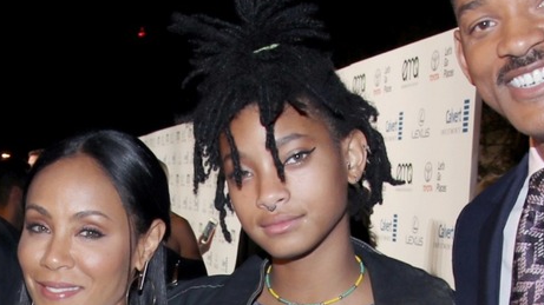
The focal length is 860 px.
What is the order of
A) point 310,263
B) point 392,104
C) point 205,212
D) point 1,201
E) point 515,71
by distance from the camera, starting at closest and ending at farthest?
point 515,71
point 310,263
point 392,104
point 1,201
point 205,212

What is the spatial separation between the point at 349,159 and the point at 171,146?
24.6 ft

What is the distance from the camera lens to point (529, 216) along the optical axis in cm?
210

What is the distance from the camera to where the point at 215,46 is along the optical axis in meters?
2.51

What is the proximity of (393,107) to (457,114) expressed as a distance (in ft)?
1.82

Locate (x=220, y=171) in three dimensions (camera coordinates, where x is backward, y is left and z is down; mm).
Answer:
(-2554, 155, 56)

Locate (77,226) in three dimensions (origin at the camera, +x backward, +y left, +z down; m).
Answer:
(-2.18, 0.50, 0.19)

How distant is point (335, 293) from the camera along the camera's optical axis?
244 cm

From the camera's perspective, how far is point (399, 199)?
4432 mm

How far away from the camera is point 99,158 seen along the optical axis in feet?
7.41

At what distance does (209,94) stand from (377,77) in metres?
2.27

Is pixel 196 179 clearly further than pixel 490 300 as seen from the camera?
Yes

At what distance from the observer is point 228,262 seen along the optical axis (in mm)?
7552

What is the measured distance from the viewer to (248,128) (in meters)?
2.37

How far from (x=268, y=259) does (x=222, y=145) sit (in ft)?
1.28

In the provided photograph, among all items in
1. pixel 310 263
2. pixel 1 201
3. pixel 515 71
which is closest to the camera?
pixel 515 71

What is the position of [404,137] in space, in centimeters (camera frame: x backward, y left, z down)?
(-437, -66, -8)

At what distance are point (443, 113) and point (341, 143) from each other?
5.47ft

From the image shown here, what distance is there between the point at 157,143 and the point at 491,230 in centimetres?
910

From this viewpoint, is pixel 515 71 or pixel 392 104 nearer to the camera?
pixel 515 71

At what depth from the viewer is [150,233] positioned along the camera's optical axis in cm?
232

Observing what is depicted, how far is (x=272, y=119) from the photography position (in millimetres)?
2314

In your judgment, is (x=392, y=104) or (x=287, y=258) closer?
(x=287, y=258)
